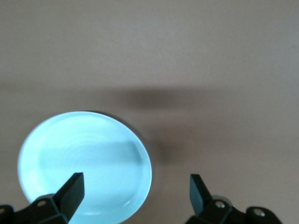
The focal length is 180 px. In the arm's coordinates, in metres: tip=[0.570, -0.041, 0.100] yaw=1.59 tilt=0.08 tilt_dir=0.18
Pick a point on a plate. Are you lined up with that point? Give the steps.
Plate: pixel (84, 163)
Going straight down, the gripper lands at: (141, 143)
Error right in the image ≈ -0.085 m
Error up in the image ≈ -0.033 m
Image right, in the arm's axes = (cos(yaw), sin(yaw)) = (cos(1.59), sin(1.59)) = (-0.019, 1.000)
Image up, in the arm's axes = (-sin(yaw), cos(yaw)) = (-1.000, -0.019)
Move = error right × image right + error up × image up = -0.085 × (-0.019, 1.000) + (-0.033) × (-1.000, -0.019) = (0.035, -0.084) m
Target = tip + move = (0.570, -0.041) + (0.035, -0.084) = (0.605, -0.125) m
Distance to move = √(0.035² + (-0.084)²) = 0.091 m
Lined up (within 0.02 m)? 0.091 ≥ 0.02, so no
